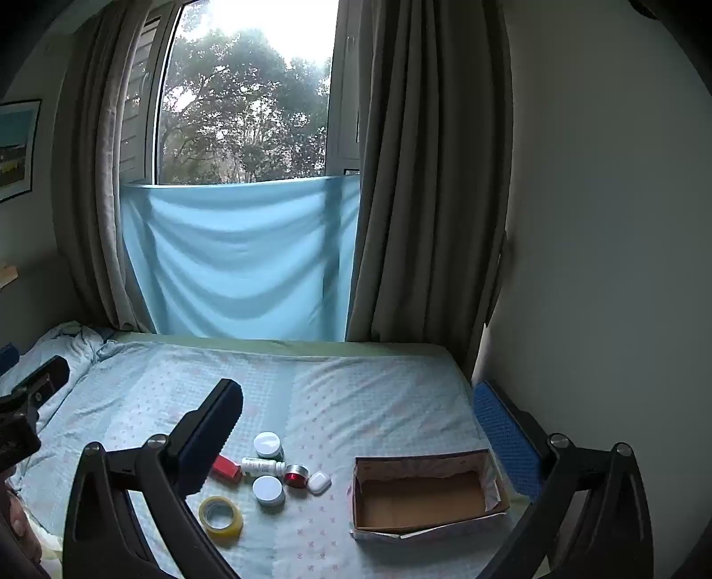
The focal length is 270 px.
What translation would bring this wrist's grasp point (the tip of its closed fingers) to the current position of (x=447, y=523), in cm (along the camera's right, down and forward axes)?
(16.5, 36.6, 23.4)

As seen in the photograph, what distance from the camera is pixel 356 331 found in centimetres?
109.3

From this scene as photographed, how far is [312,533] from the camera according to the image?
415 mm

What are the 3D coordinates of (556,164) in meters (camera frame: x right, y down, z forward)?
(0.563, -0.395, 0.547)

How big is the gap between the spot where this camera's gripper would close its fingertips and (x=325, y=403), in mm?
696

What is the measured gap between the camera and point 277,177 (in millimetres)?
1007

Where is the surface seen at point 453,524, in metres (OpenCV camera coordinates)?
(0.179, 0.409, 0.362)

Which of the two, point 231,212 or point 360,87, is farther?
point 231,212

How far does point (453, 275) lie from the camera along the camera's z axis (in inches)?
39.20

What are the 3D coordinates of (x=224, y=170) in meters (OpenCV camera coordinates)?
(-0.568, -0.569, 0.966)

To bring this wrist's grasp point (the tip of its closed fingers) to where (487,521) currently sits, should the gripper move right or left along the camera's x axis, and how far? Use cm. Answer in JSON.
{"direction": "right", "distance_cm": 26.3}

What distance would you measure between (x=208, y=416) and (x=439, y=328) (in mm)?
1098

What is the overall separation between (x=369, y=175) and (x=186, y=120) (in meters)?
0.897

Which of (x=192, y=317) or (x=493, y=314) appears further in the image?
(x=192, y=317)

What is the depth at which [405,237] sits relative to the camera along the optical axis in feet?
2.973

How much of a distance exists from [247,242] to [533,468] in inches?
46.38

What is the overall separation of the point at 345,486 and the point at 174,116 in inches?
60.61

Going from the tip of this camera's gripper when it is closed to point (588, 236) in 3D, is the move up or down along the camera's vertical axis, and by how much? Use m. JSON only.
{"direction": "up", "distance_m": 0.203}

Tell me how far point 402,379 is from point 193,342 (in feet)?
2.696

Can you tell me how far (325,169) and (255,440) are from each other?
0.965m

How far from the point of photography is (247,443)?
24.01 inches

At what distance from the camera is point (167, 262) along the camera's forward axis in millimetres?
1063

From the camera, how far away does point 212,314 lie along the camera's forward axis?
1.196 metres

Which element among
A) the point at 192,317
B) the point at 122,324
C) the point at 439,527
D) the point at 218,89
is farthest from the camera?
the point at 192,317

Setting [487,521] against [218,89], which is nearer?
[487,521]

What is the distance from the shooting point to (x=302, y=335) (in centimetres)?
128.1

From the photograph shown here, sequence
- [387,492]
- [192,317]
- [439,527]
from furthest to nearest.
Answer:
[192,317]
[387,492]
[439,527]
